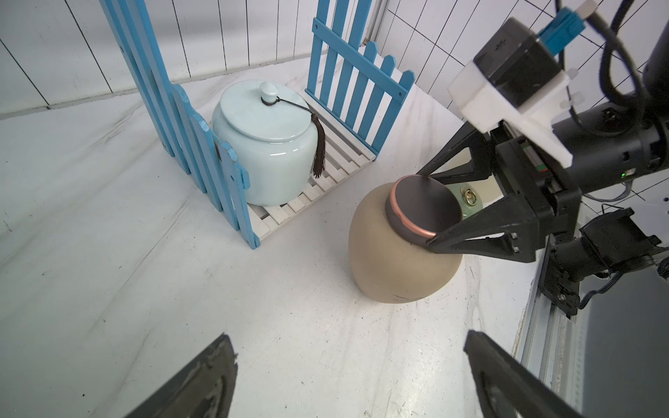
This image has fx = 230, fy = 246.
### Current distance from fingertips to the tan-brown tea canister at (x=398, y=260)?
125 millimetres

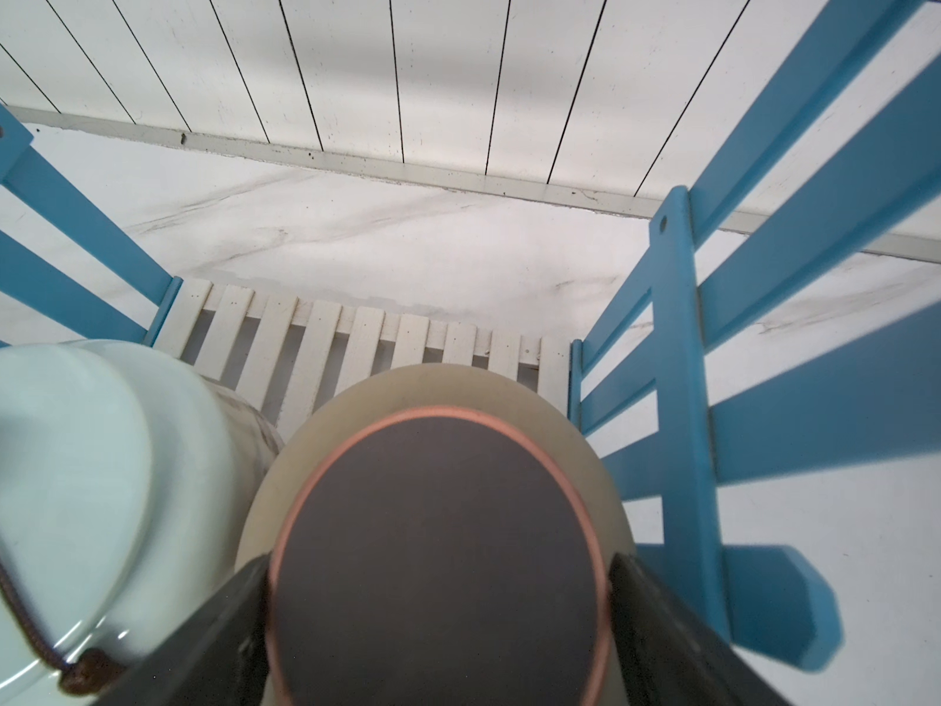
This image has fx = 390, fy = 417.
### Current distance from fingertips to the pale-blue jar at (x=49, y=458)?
122 millimetres

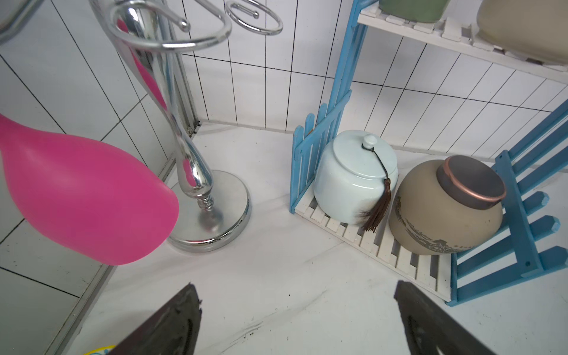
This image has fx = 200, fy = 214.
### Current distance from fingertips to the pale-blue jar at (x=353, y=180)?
216 millimetres

